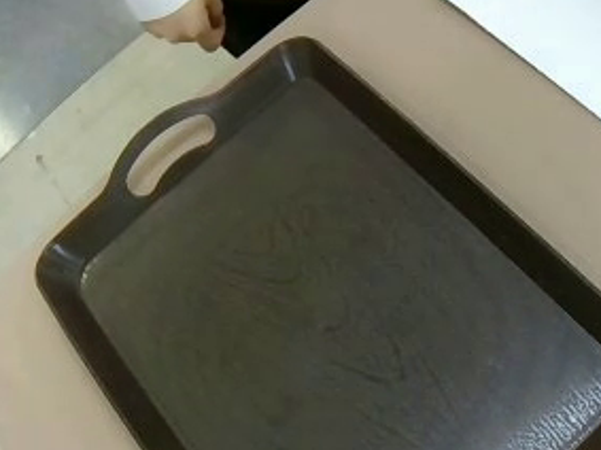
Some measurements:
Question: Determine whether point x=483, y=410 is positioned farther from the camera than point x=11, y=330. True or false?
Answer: False

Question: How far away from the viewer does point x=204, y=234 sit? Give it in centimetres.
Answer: Approx. 57.7 cm

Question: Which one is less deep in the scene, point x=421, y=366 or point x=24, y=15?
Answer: Point x=421, y=366

